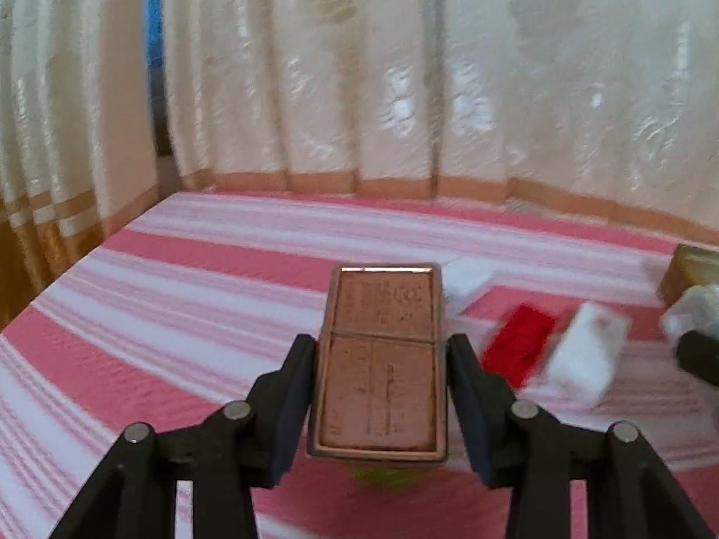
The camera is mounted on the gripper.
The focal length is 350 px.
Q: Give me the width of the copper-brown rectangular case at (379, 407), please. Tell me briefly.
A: I'd put it at 4.0 centimeters.
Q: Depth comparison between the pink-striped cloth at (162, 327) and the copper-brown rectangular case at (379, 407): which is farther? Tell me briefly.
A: The pink-striped cloth lies farther out.
